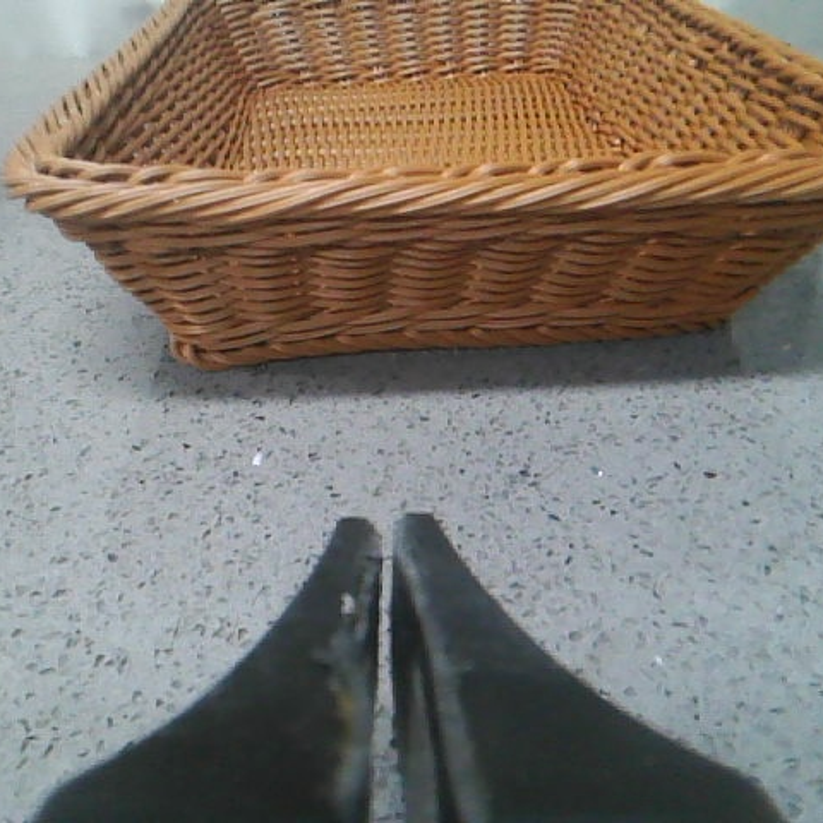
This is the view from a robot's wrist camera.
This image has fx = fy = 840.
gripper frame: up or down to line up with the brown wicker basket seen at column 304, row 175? up
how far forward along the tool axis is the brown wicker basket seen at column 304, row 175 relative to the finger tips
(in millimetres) 105 millimetres
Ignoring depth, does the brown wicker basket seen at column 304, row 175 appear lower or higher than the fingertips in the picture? higher
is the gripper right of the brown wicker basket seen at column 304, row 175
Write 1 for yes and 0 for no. 1
